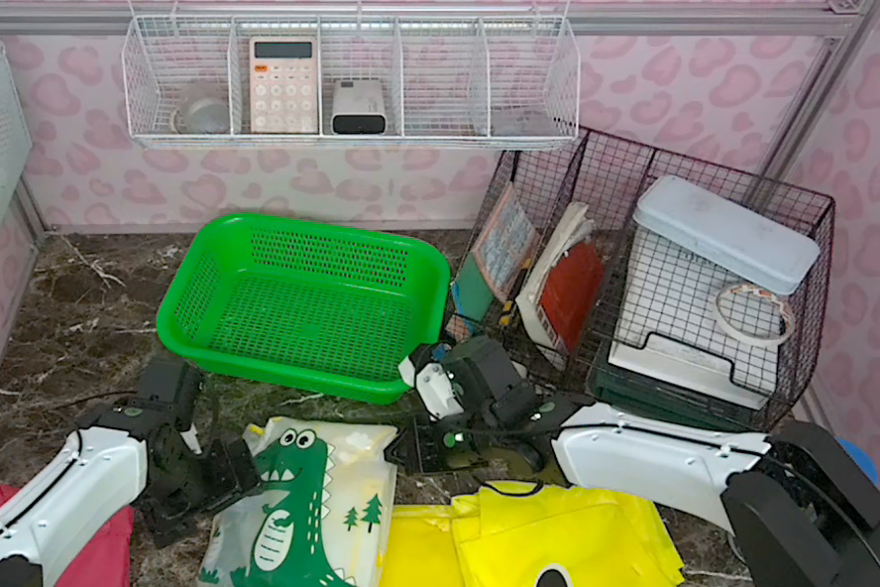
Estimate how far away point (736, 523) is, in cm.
48.7
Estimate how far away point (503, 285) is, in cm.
109.9
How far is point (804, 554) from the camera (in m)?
0.468
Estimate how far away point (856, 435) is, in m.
1.021
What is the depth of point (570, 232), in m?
1.052
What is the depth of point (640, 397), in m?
0.895
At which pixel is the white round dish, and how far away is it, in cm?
(206, 115), 94.5 cm
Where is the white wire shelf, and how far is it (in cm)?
(247, 63), 95.0 cm
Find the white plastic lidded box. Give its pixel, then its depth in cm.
(706, 280), 88.7 cm
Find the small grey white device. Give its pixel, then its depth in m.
(358, 108), 0.927 m
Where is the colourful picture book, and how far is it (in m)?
(505, 245), 1.105 m
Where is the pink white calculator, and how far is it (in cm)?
(284, 73), 95.4 cm
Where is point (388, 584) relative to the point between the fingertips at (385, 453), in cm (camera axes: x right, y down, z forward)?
0.2, 13.8, -5.0
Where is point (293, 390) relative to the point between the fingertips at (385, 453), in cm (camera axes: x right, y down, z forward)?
-12.1, -5.7, 14.0
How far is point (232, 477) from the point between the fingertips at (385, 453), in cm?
19.5
